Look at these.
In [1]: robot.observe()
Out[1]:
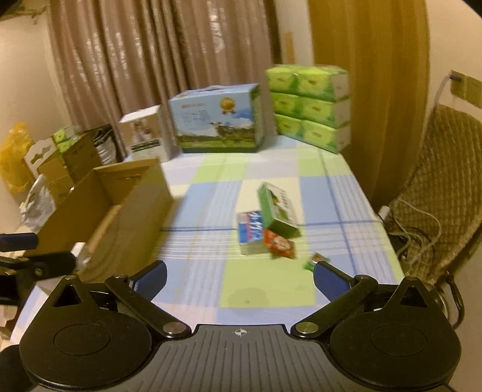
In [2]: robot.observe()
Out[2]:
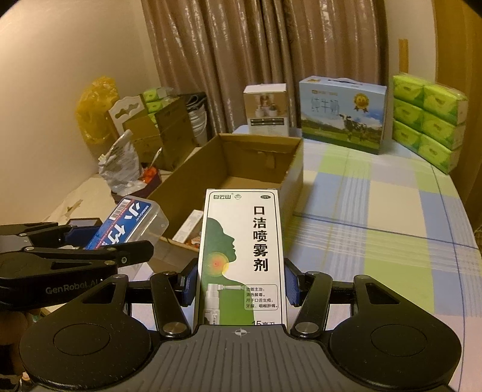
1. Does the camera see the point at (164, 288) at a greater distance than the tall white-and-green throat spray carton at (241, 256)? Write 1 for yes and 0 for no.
0
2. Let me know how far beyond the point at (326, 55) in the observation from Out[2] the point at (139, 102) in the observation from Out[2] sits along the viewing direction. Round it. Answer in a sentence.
Measured from the camera, the point at (139, 102) in the observation from Out[2] sits behind the point at (326, 55) in the observation from Out[2] by 0.29 m.
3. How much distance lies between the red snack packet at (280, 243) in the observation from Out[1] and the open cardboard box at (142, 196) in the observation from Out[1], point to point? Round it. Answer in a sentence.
Measured point to point, the red snack packet at (280, 243) in the observation from Out[1] and the open cardboard box at (142, 196) in the observation from Out[1] are 0.27 m apart.
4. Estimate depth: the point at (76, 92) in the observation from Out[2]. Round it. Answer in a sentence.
Looking through the camera, the point at (76, 92) in the observation from Out[2] is about 1.13 m away.
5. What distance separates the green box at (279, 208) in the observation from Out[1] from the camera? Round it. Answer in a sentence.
The camera is separated from the green box at (279, 208) in the observation from Out[1] by 0.42 m.
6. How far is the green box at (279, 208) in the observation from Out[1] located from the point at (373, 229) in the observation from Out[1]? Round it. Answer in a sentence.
The segment joining the green box at (279, 208) in the observation from Out[1] and the point at (373, 229) in the observation from Out[1] has a length of 0.20 m.
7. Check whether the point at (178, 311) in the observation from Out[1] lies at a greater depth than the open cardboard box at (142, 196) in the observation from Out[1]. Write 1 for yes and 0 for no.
0
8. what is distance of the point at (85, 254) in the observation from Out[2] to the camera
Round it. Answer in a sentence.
The photo places the point at (85, 254) in the observation from Out[2] at a depth of 0.12 m.
